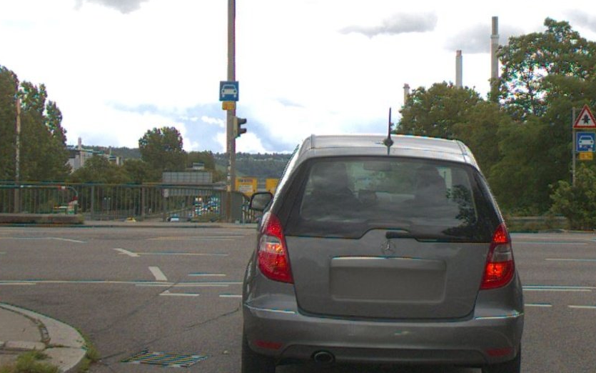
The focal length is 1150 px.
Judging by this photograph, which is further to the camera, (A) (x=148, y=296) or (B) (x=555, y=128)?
(B) (x=555, y=128)

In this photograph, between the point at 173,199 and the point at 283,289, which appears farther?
the point at 173,199

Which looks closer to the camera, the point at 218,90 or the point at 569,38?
the point at 218,90

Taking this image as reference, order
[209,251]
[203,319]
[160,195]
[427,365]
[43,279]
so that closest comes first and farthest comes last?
[427,365] → [203,319] → [43,279] → [209,251] → [160,195]

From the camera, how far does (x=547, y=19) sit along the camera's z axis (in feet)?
218

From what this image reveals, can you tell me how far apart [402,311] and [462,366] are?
446 mm

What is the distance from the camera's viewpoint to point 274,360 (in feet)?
21.6

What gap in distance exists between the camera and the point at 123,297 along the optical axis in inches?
450

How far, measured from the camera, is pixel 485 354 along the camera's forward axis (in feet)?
21.1

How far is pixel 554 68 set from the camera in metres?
62.7

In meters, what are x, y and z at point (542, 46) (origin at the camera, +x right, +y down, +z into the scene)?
(13.79, -7.55, 64.12)

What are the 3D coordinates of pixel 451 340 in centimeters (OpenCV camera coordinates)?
(86, 82, 645)

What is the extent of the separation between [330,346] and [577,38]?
62.2m

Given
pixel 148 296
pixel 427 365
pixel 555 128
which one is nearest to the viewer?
pixel 427 365

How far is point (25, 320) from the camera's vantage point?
9.17 meters

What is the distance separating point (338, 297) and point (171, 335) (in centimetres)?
318

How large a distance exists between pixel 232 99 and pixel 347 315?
29.4 metres

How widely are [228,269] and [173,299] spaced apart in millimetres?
3187

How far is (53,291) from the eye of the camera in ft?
38.7

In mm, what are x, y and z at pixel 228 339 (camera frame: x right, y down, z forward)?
(-536, 1137, 9208)

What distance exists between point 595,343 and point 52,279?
248 inches

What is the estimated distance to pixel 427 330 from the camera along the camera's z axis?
6477 mm

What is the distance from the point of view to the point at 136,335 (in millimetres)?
9245
